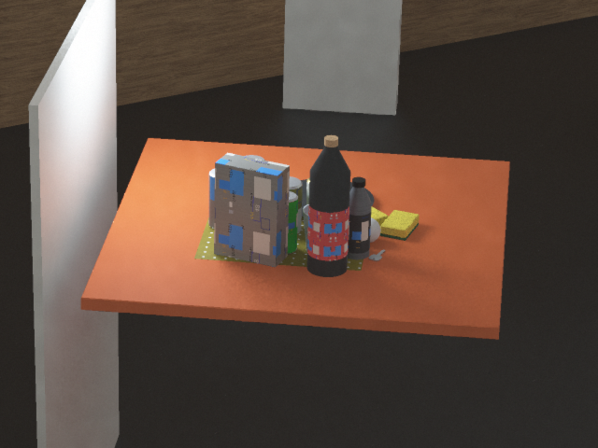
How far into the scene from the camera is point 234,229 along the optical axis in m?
5.182

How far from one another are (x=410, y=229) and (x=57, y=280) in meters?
0.805

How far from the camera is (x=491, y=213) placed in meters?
5.462

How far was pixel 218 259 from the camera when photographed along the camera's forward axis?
5208 millimetres

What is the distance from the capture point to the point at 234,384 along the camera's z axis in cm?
645.1

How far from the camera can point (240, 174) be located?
16.799ft

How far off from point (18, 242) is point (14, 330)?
579 mm

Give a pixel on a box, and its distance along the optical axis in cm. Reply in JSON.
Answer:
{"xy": [251, 209], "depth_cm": 514.4}

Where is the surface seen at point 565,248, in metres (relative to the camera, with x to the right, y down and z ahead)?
(0.820, 0.076, 7.274)

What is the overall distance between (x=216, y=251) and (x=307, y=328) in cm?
156.4

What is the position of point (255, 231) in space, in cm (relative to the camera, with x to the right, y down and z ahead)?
(-9.5, 1.5, 516.1)

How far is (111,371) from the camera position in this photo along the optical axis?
6000mm

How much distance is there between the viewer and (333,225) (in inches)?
200.32

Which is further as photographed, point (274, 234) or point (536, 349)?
point (536, 349)

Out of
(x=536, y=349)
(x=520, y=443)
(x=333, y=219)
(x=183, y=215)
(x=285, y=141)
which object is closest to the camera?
(x=333, y=219)

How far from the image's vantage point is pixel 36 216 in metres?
4.941

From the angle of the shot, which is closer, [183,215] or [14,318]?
[183,215]

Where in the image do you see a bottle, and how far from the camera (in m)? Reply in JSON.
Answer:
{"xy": [359, 220], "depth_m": 5.182}

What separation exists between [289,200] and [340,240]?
15.7 cm
